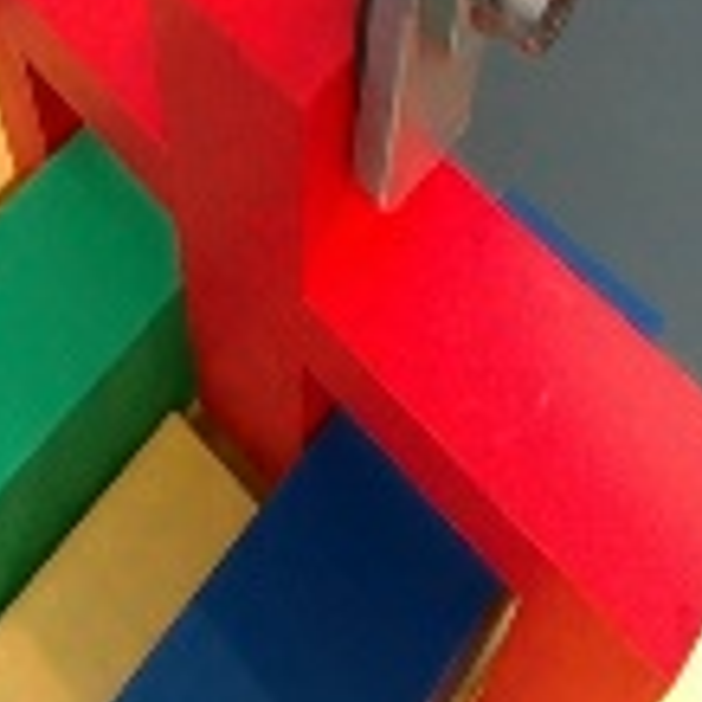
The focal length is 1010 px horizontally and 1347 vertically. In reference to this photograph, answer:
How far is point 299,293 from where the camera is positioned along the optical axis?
5.76 inches

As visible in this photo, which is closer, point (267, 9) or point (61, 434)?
point (267, 9)

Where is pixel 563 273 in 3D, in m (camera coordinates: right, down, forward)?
(0.030, -0.009, 0.149)

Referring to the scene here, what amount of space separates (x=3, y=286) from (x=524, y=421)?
104 millimetres

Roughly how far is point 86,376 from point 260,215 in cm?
5.8

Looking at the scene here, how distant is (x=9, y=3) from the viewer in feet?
0.581

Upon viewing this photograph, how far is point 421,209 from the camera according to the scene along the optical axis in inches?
5.94

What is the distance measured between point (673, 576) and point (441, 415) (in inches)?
1.28

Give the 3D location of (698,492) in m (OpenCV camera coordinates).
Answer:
(0.045, 0.013, 0.137)

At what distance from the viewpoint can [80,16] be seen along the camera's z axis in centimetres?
16.8

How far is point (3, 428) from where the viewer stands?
17.8 cm

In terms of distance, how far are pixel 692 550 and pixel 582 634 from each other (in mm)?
16

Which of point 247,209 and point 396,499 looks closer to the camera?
point 247,209

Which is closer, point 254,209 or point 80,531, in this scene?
point 254,209

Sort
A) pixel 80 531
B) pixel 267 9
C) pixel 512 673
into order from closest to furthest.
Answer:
pixel 267 9 → pixel 512 673 → pixel 80 531

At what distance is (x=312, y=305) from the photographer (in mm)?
145

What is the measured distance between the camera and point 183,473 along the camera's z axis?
0.681 feet

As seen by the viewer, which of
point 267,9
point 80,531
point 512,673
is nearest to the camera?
point 267,9

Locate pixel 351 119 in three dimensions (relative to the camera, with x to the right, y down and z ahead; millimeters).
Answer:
(0, -23, 131)

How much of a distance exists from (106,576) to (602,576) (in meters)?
0.103

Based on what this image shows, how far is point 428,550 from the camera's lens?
0.176 metres

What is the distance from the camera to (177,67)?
13.8cm

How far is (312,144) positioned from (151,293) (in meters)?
0.074
